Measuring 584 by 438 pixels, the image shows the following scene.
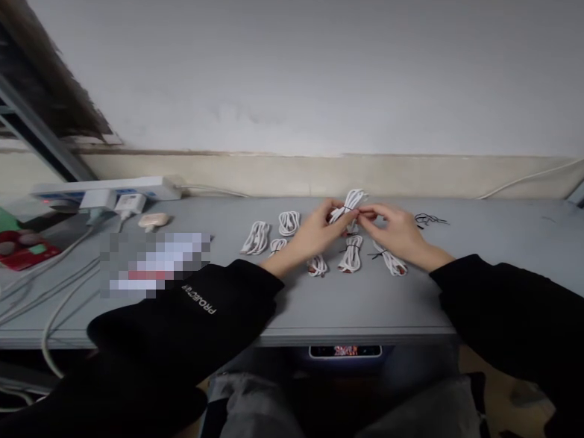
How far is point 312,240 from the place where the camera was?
0.960 feet

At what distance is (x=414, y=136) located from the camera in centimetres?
43.7

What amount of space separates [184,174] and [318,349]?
58.4 centimetres

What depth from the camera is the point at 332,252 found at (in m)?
0.372

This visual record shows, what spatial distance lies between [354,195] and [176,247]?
0.985 ft

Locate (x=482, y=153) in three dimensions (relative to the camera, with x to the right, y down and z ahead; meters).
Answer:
(0.400, -0.185, 0.434)

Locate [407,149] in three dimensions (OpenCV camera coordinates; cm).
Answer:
(23.9, -19.2, 45.5)

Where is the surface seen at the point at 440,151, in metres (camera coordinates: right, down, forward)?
(0.310, -0.188, 0.448)

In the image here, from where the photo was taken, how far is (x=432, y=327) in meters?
0.234

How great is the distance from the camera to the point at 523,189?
0.462 m

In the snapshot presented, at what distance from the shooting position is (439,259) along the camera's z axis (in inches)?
9.94

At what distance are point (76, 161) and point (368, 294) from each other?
2.233ft

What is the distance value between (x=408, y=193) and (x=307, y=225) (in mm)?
344

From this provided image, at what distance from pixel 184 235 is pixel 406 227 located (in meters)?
0.350

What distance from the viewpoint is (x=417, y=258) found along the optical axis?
0.266 metres

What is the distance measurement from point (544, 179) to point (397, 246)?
49.3cm

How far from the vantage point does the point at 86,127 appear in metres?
0.554

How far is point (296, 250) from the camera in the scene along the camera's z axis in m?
0.287
